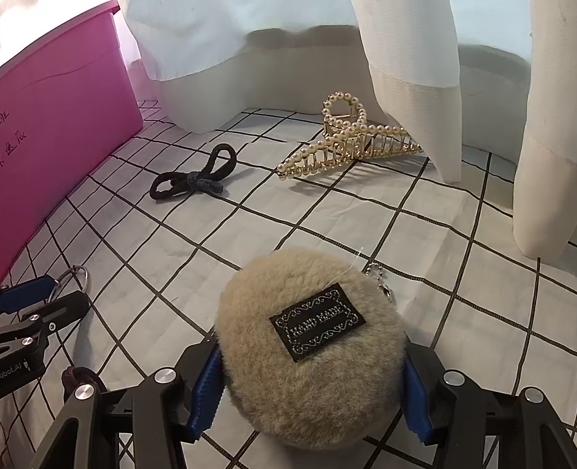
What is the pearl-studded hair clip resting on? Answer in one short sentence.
The hair clip is on the white cloth with dark grid lines.
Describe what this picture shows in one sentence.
A robot gripper is at a round fluffy beige puff with a black label, on a white cloth with a dark grid pattern, with a dark hair tie, a pearl-studded hair clip and a bright pink container farther back.
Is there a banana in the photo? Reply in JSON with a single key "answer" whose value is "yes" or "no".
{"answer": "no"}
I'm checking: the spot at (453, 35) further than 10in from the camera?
no
